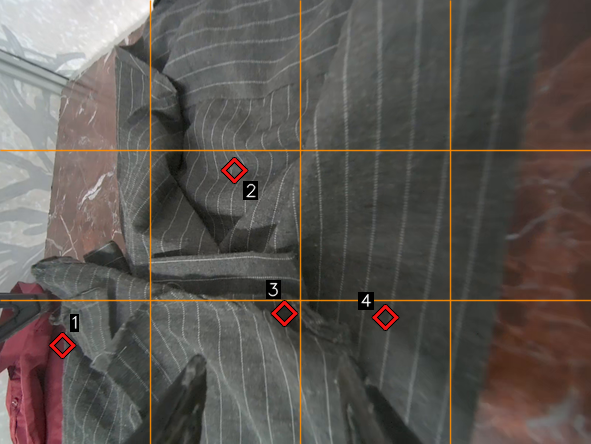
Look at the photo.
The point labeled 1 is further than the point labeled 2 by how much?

139 mm

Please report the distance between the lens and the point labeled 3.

121 mm

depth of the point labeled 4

124 mm

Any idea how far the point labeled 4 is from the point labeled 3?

48 mm

